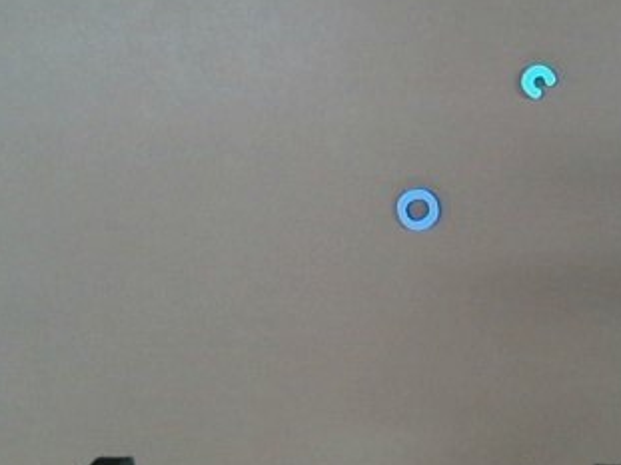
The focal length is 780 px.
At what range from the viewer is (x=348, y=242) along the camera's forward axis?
61.9 cm

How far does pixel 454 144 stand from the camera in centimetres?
59.3

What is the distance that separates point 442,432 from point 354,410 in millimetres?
75

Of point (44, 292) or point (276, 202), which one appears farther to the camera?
point (44, 292)

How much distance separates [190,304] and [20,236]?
0.15m

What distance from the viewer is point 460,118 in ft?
1.93

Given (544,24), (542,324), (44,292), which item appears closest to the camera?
(544,24)

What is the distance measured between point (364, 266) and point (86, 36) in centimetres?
27.8

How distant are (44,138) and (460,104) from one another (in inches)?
12.87

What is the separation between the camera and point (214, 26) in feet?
1.97

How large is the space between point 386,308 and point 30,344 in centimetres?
29.5

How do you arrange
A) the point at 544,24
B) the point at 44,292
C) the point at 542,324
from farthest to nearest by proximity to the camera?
the point at 44,292 → the point at 542,324 → the point at 544,24

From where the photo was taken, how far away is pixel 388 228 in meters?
0.61

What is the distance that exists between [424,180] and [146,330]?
0.845 feet

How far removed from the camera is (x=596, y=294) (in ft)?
1.97

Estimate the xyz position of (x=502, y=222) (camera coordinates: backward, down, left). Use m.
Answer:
(-0.599, -0.008, -0.152)

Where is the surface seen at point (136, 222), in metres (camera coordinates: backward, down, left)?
(-0.640, -0.009, 0.136)

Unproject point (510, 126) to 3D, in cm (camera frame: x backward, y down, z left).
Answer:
(-58.4, -8.2, -15.5)

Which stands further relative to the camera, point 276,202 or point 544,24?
point 276,202

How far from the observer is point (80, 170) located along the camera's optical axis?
2.093 feet

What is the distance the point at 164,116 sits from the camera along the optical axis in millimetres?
620

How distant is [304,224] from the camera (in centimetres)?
62.1
